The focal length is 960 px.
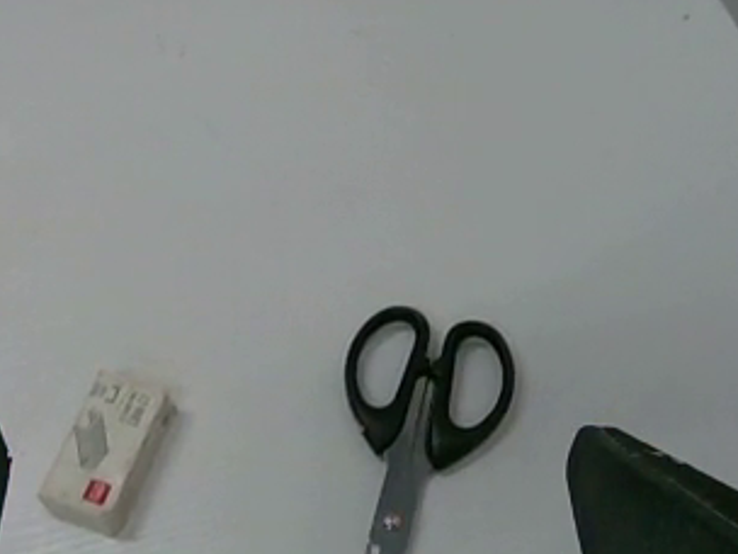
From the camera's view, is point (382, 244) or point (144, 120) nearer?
point (382, 244)

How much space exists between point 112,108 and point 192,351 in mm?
142

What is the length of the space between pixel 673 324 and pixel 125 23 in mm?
302

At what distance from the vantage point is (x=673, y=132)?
1.466 feet

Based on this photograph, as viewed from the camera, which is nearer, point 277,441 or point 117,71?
point 277,441

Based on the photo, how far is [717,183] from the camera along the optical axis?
431 millimetres

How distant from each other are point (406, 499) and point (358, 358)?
0.061 meters

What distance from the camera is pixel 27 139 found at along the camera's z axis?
0.442 meters

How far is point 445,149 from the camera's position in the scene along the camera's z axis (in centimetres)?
44.1

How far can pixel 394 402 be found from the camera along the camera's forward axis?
14.31 inches

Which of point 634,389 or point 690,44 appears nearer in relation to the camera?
point 634,389

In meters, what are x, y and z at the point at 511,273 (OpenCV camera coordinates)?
(0.058, -0.001, 0.404)

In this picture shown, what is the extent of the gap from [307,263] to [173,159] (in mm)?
86

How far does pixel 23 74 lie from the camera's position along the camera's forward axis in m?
0.466

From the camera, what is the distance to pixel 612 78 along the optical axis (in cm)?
46.5

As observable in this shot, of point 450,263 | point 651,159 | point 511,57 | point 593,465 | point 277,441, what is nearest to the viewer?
point 593,465

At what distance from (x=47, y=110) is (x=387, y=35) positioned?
0.171 m

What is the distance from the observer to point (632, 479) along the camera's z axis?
12.4cm

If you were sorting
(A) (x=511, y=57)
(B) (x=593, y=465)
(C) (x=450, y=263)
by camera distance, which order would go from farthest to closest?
1. (A) (x=511, y=57)
2. (C) (x=450, y=263)
3. (B) (x=593, y=465)

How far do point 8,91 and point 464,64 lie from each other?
223 mm

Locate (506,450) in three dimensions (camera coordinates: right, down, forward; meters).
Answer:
(0.050, 0.065, 0.361)

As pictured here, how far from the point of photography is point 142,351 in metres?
0.381

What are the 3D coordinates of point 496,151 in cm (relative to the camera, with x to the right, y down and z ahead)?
(5.6, -5.6, 44.0)
